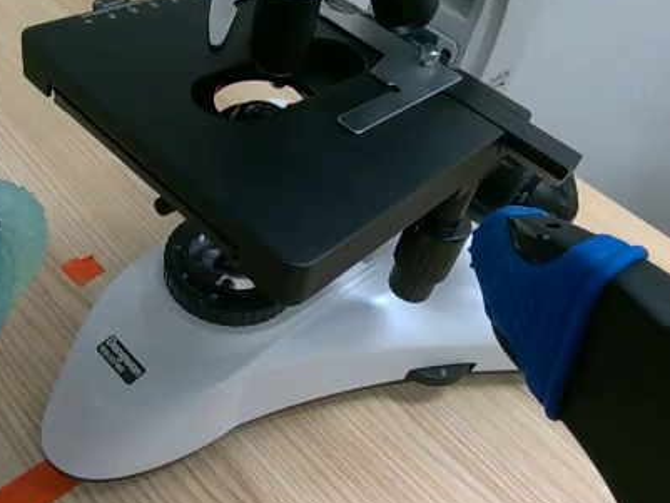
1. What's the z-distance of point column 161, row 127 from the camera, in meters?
0.200
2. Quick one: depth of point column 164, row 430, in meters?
0.286
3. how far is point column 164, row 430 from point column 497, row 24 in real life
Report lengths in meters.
0.225
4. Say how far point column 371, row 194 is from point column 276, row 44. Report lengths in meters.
0.075
